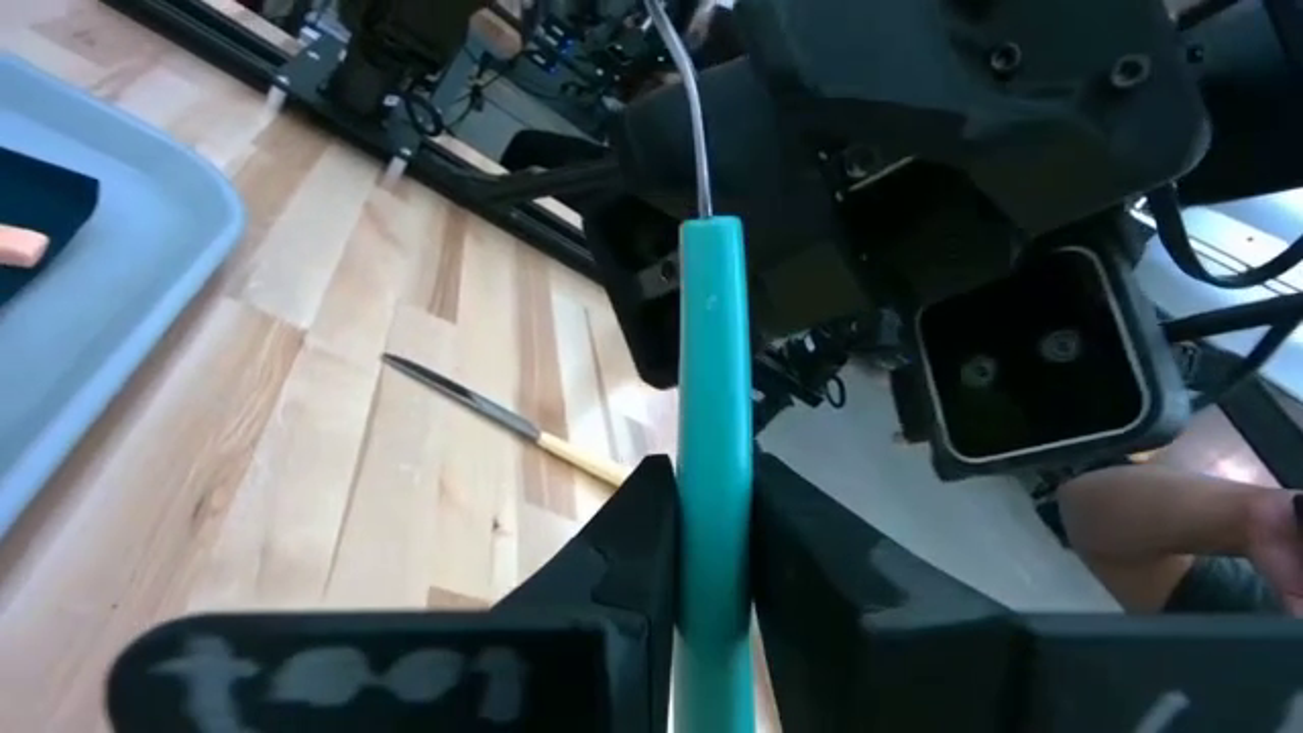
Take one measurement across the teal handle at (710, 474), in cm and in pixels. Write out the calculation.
Actual size ≈ 1.0 cm
Opposite edges: (678, 474), (752, 474)
Size in the image = 752 - 678 = 74 px
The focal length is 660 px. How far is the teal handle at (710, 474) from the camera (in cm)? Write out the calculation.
Distance from the camera = focal length × actual size / size in the image = 660 × 1.0 / 74 = 8.9 cm
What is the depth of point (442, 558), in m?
0.31
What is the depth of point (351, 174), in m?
0.55
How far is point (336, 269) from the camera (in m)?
0.43
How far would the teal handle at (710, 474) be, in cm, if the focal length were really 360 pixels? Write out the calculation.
Distance from the camera = focal length × actual size / size in the image = 360 × 1.0 / 74 = 4.9 cm
